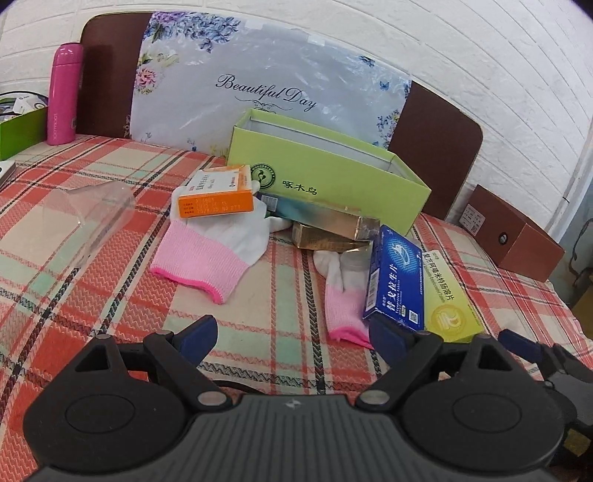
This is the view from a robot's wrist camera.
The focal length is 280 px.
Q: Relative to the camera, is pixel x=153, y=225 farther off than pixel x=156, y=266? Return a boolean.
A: True
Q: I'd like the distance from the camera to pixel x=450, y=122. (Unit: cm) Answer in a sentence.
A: In camera coordinates, pixel x=450, y=122 has a depth of 43.8 centimeters.
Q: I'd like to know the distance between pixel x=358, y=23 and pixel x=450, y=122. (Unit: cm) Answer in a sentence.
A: Between pixel x=358, y=23 and pixel x=450, y=122, the distance is 26.0 centimeters.
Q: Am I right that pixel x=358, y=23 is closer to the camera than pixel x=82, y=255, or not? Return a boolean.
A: False
